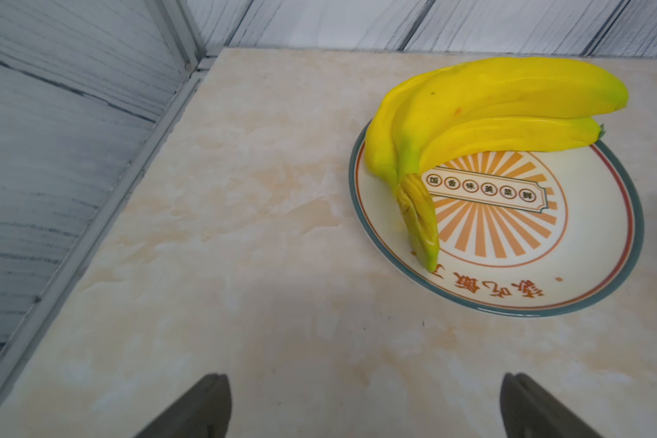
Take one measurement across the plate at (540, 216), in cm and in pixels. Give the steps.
Real span ~ 17.8 cm
Edge pixels: (359, 217), (643, 233)
Span in the image = sqrt((643 - 359)**2 + (233 - 217)**2) = 284 px
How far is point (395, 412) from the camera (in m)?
0.15
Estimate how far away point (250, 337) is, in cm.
17.1
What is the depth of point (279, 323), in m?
0.17
